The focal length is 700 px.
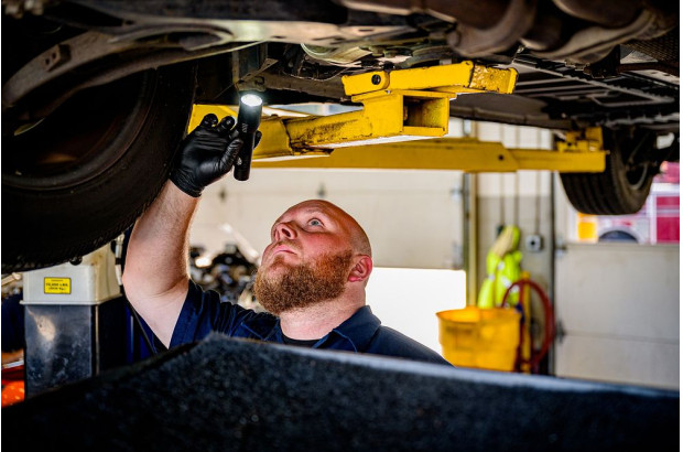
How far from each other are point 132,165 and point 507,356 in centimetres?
479

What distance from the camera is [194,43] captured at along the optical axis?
3.69 ft

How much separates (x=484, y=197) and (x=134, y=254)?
497 centimetres

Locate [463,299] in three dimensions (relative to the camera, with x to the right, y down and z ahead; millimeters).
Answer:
(1054, 634, 6051)

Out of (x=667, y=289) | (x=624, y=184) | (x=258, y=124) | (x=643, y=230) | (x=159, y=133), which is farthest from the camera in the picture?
(x=643, y=230)

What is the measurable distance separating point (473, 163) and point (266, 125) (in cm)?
124

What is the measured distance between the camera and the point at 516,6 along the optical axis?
1.05 meters

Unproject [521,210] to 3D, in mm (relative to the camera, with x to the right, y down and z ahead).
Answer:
(1661, -147, 6445)

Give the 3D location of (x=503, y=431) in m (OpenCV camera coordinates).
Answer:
(0.18, 0.23, 0.79)

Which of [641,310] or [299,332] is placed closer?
[299,332]

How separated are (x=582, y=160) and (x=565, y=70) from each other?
58.4 inches

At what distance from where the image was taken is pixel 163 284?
2111 millimetres

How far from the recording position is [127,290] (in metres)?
2.14

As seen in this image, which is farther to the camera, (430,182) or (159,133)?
(430,182)

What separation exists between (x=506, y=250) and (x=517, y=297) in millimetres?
428

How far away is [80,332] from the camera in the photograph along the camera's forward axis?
256 cm

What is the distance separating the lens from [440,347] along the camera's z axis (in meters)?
5.75

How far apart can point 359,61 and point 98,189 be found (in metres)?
0.82

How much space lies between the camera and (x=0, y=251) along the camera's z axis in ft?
4.17

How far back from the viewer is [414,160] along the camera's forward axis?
121 inches

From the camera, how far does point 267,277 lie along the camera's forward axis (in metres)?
2.15

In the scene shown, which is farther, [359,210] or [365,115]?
[359,210]

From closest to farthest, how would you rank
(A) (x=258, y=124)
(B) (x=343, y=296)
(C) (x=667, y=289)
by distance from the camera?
(A) (x=258, y=124), (B) (x=343, y=296), (C) (x=667, y=289)
